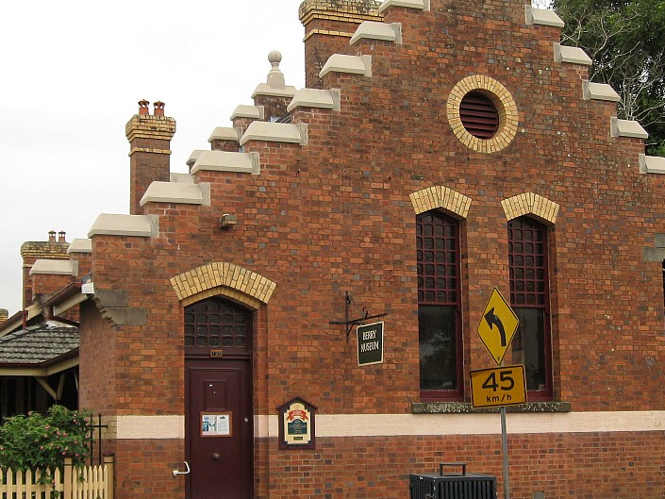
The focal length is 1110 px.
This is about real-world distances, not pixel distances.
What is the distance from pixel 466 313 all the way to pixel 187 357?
458cm

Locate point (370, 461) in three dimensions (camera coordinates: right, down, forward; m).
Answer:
(0.56, 3.16, 16.61)

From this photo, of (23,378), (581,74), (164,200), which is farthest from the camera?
(23,378)

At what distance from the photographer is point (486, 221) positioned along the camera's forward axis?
58.7ft

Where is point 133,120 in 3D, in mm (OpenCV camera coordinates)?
(-4353, -2827, 24018)

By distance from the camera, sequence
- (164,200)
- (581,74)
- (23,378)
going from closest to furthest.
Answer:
(164,200), (581,74), (23,378)

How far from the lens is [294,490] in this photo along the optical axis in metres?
16.1

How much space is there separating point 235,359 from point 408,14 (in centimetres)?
612

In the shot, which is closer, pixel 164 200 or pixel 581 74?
pixel 164 200

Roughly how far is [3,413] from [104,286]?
8193mm

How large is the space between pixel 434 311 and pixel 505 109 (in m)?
3.52

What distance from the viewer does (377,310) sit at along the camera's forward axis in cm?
1696

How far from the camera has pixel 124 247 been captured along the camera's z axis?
15476 millimetres

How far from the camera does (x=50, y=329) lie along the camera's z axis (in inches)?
908

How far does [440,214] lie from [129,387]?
5820 mm

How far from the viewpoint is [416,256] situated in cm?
1754

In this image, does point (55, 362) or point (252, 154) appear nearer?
point (252, 154)

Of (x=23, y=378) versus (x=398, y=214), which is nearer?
(x=398, y=214)

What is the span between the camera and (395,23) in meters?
17.5

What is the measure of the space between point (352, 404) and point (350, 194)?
3168 millimetres

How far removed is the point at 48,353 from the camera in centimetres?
2115

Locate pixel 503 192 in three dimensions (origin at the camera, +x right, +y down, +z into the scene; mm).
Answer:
(2768, -920, 18079)

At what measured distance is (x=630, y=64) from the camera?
86.7 feet
